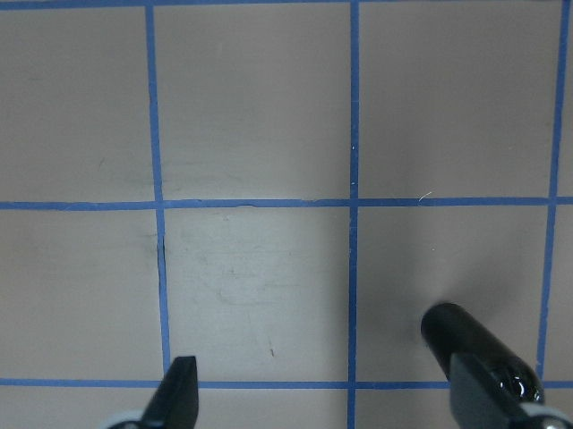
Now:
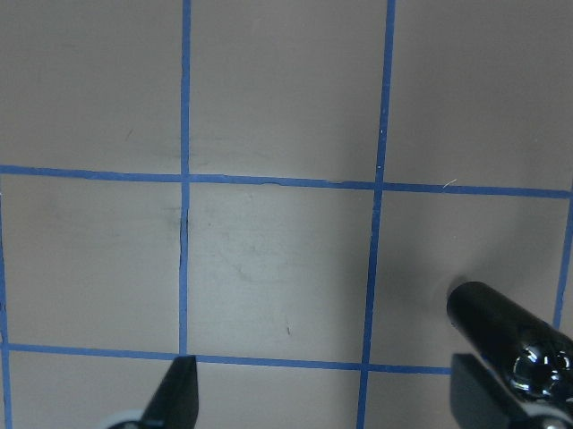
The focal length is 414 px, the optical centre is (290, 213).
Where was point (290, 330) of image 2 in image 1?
[274, 351]
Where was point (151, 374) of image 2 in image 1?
[138, 401]
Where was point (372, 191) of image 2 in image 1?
[347, 208]
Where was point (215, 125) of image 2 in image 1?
[186, 150]
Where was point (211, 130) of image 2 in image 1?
[182, 155]
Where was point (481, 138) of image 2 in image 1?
[454, 149]
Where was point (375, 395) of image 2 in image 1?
[363, 413]
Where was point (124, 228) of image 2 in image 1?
[101, 258]
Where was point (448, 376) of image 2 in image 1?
[434, 390]
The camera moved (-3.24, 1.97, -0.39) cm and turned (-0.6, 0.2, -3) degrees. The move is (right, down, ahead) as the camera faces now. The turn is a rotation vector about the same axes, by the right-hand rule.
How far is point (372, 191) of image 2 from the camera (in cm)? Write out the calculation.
Match in image 1: (347, 208)
Lens distortion: small
With the camera's turn undone = (347, 208) rotated by (0.6, -0.2, 3) degrees = (346, 207)
Parallax in x = 346 - 372 = -26 px
Pixels from centre = 346 - 290 = 56 px
Depth = (focal length × move right - pixels from centre × move ahead) / parallax = (414 × (-3.24) - 56 × (-0.39)) / (-26) = (-1341.36 - (-21.84)) / (-26) = -1319.52 / (-26) = 50.8 cm
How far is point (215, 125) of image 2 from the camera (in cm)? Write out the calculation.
Match in image 1: (186, 150)
Lens distortion: small
With the camera's turn undone = (186, 150) rotated by (0.6, -0.2, 3) degrees = (188, 140)
Parallax in x = 188 - 215 = -27 px
Pixels from centre = 188 - 290 = -102 px
Depth = (focal length × move right - pixels from centre × move ahead) / parallax = (414 × (-3.24) - (-102) × (-0.39)) / (-27) = (-1341.36 - 39.78) / (-27) = -1381.14 / (-27) = 51.2 cm
